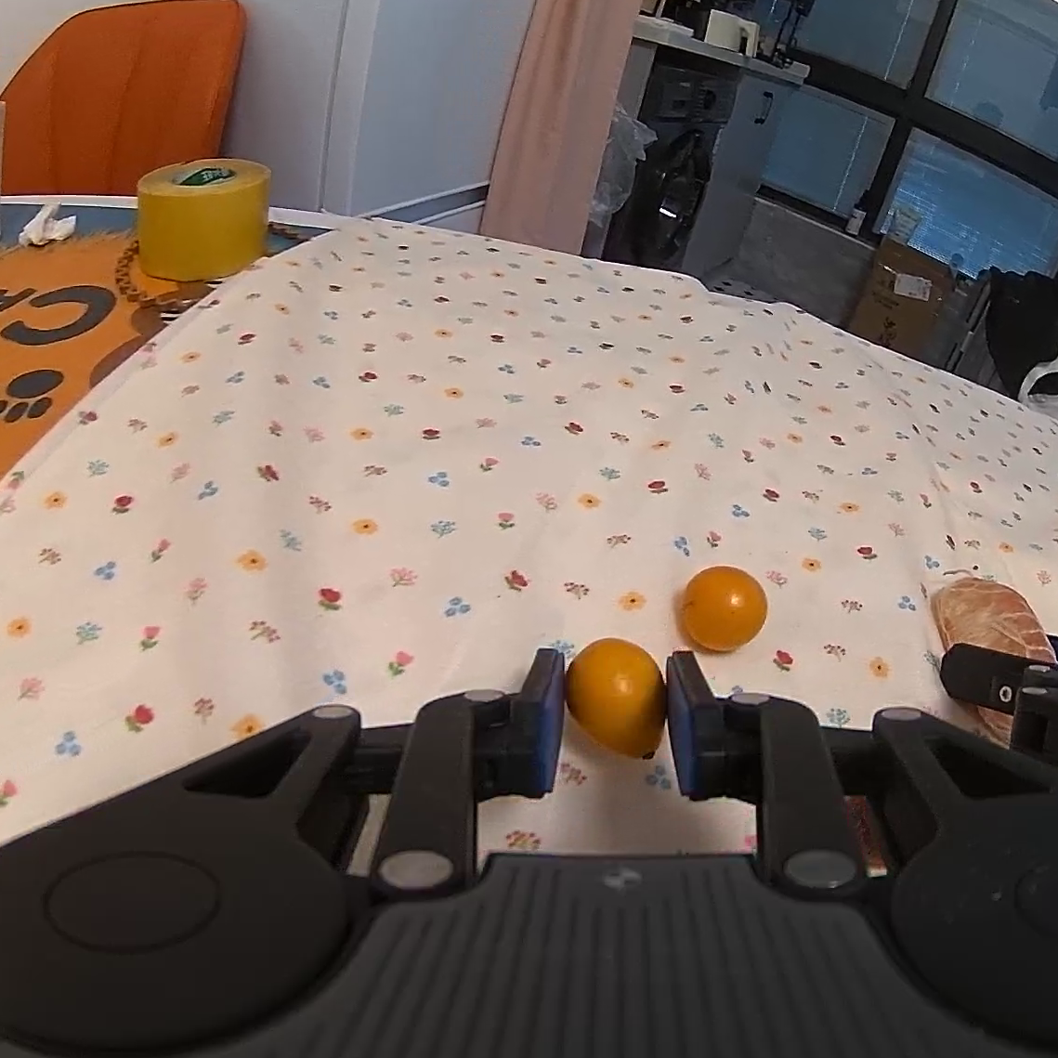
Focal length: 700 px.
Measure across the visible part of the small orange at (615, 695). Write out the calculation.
True size ≈ 2.6 cm
Opposite edges: (615, 638), (615, 753)
Size in pixels = 753 − 638 = 115 px
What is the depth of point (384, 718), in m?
0.161
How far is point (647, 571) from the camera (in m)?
0.224
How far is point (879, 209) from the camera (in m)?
2.426
